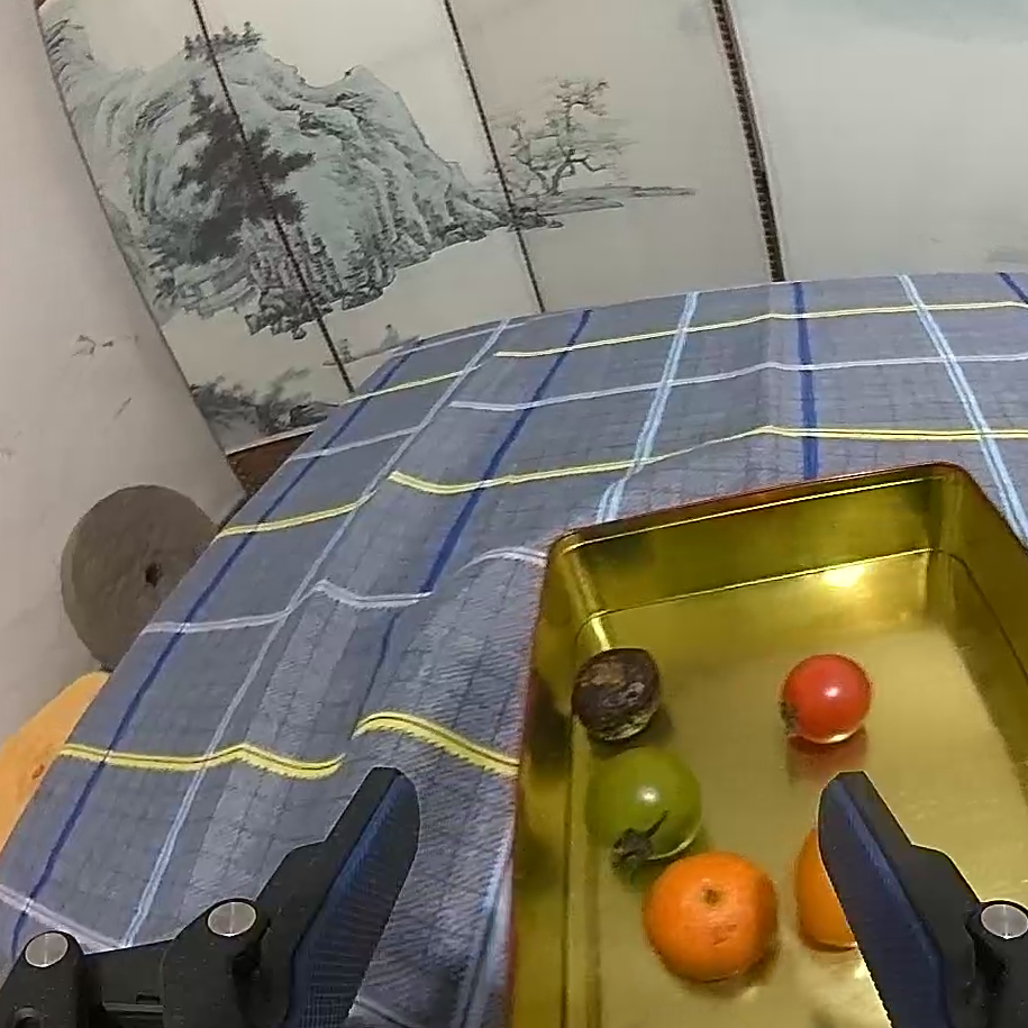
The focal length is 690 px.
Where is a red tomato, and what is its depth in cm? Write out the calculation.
Position in the image: (827, 696)
Opposite edges: (825, 654), (825, 743)
Size in the image = 743 - 654 = 89 px
True size: about 3.0 cm
Distance = focal length * true size / size in the image = 690 * 3.0 / 89 = 23.3 cm
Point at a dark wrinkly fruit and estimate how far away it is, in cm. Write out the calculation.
Position in the image: (615, 700)
Opposite edges: (572, 695), (660, 695)
Size in the image = 660 - 572 = 88 px
True size: about 3.2 cm
Distance = focal length * true size / size in the image = 690 * 3.2 / 88 = 25.1 cm
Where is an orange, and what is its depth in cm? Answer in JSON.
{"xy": [709, 908], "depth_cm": 17.1}
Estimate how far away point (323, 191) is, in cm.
110.0
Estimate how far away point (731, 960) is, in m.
0.166
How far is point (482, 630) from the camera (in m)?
0.294
